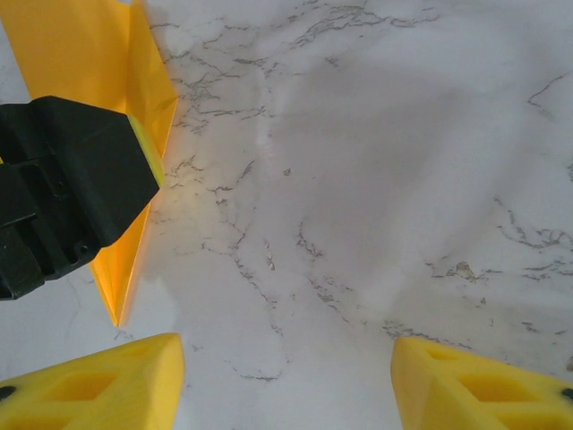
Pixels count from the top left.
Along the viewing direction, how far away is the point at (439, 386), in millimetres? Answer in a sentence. Relative to the camera, the point at (439, 386) sits at a depth of 66 millimetres.
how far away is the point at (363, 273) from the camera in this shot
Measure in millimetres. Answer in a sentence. The point at (363, 273) has a depth from the camera of 143 millimetres.
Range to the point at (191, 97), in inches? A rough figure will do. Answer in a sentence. The depth of the point at (191, 97) is 8 inches.
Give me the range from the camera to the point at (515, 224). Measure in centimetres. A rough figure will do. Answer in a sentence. The distance between the lens and the point at (515, 224) is 12 centimetres.
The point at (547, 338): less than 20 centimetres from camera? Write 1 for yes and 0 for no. 1
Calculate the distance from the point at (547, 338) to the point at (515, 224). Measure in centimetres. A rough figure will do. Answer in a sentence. A string stretched from the point at (547, 338) to the point at (515, 224) would measure 4 centimetres.
